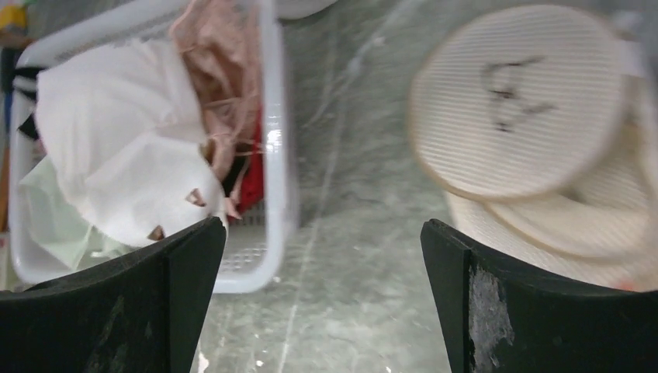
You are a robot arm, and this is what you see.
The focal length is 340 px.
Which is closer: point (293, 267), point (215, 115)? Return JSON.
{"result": "point (215, 115)"}
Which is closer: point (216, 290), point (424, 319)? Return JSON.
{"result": "point (216, 290)"}
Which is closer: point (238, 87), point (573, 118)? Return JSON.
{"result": "point (573, 118)"}
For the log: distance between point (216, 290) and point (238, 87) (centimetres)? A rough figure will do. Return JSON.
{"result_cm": 19}
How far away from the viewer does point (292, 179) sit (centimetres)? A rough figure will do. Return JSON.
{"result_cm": 33}
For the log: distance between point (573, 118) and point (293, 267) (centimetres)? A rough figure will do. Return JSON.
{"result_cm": 28}
